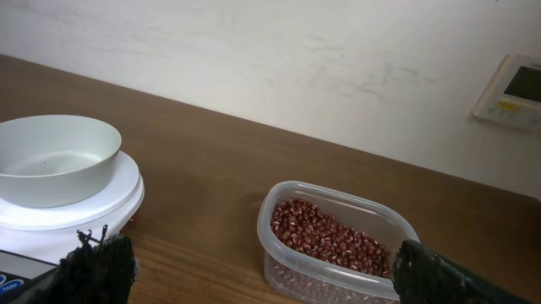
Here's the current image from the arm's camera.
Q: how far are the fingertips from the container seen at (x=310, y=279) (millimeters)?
171 mm, roughly.
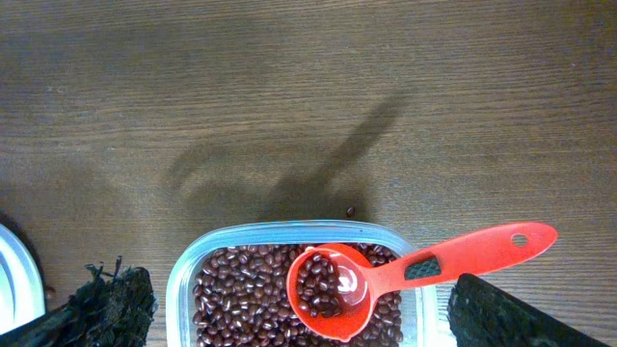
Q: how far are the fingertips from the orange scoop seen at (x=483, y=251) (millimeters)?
89 mm, roughly.
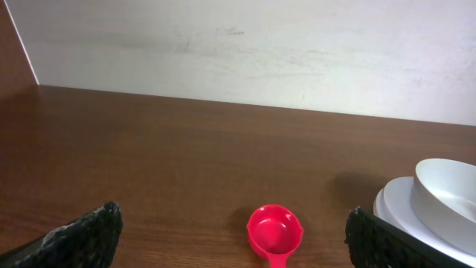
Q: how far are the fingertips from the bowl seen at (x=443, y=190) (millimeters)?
344 mm, roughly.
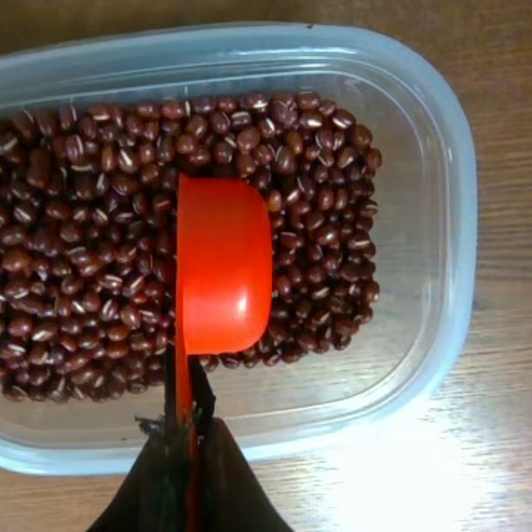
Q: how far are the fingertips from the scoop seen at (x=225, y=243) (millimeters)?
56 mm, roughly.
